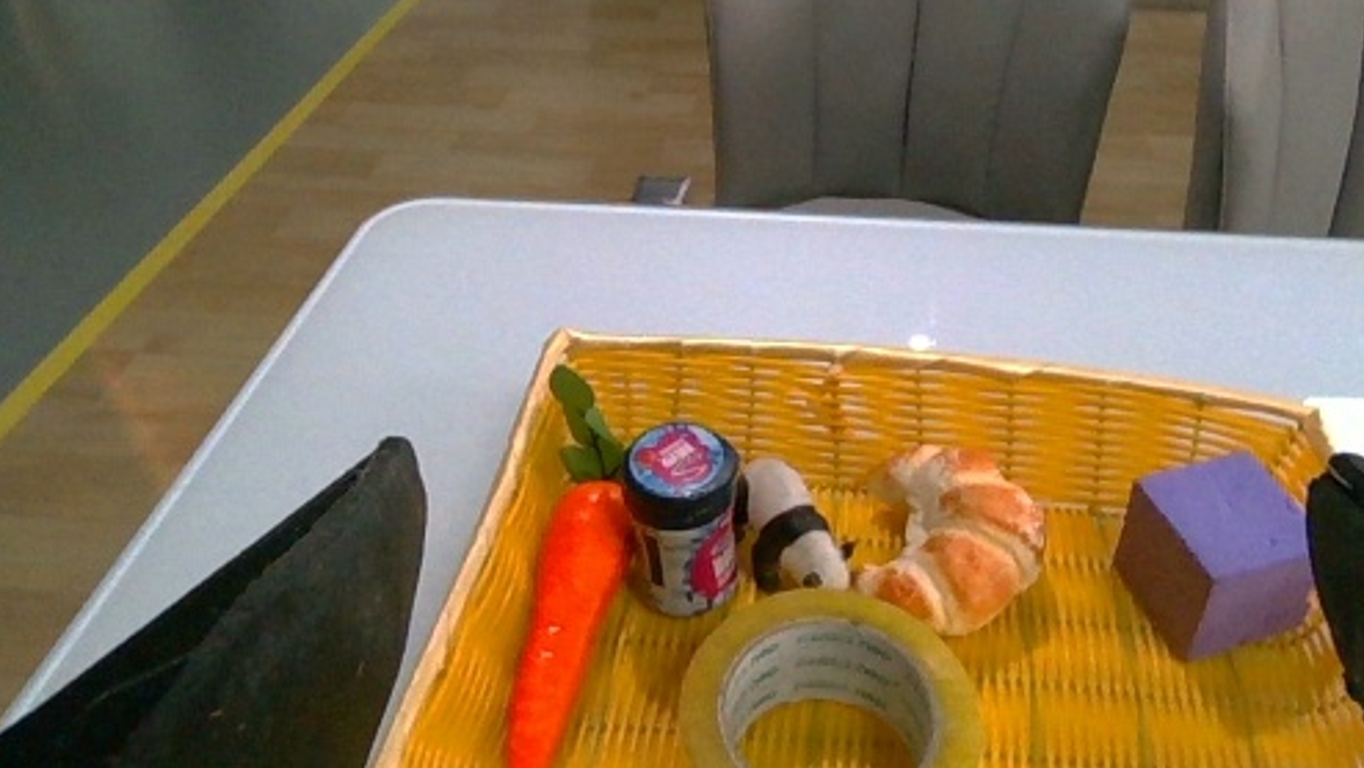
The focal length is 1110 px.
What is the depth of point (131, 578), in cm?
53.2
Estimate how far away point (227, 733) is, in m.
0.07
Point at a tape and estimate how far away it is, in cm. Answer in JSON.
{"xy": [807, 645], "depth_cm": 43.8}
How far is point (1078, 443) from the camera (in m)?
0.55
